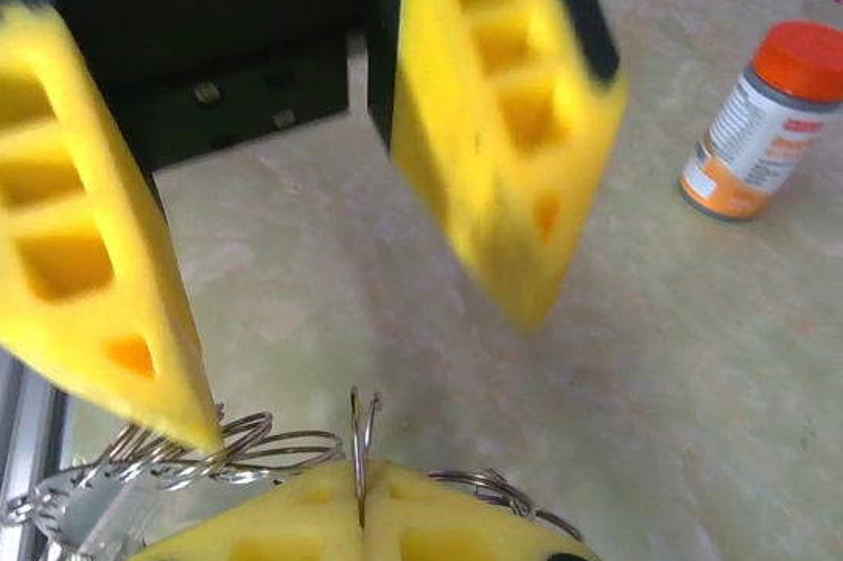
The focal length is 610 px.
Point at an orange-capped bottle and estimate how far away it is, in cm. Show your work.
Position in the image: (786, 98)
Endpoints: (730, 94), (811, 145)
Span in pixels = sqrt((811 - 730)^2 + (145 - 94)^2) = 96 px
True span ≈ 5.0 cm
Distance from the camera = focal length * true span / span in pixels = 610 * 5.0 / 96 = 31.8 cm
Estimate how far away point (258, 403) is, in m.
0.28
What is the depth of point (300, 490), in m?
0.08
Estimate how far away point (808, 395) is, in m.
0.30
